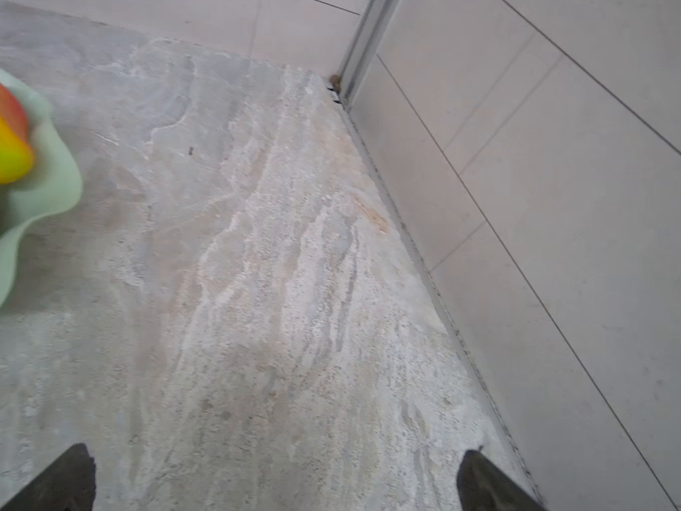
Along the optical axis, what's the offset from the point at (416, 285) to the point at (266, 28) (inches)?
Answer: I'd say 4.9 inches.
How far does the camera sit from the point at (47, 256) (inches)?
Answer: Its depth is about 7.5 inches.
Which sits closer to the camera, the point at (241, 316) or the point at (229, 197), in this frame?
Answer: I'd say the point at (241, 316).
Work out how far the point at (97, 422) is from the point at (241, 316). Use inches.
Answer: 4.0 inches or so.
